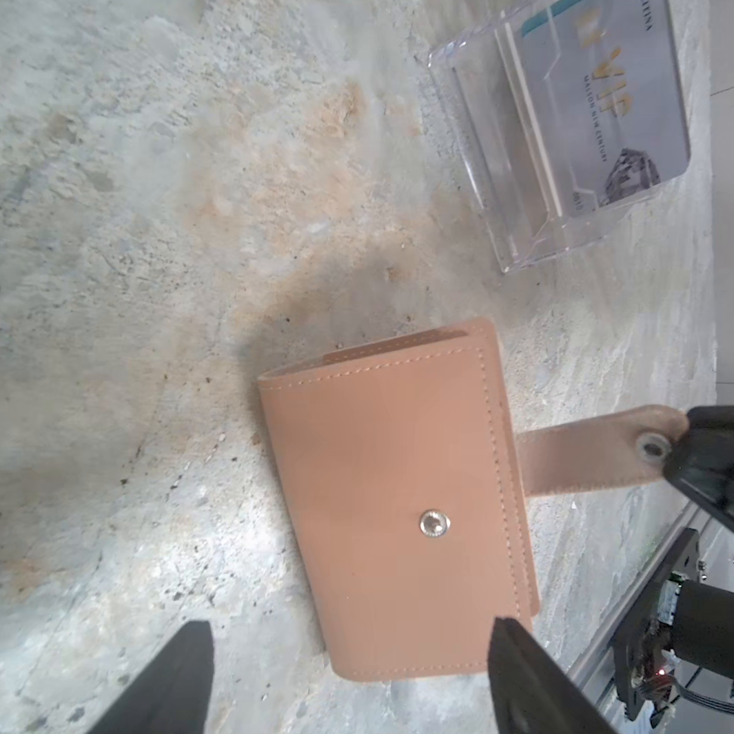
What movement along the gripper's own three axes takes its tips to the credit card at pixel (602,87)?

right: 12.0 cm, up: 10.4 cm, forward: 18.5 cm

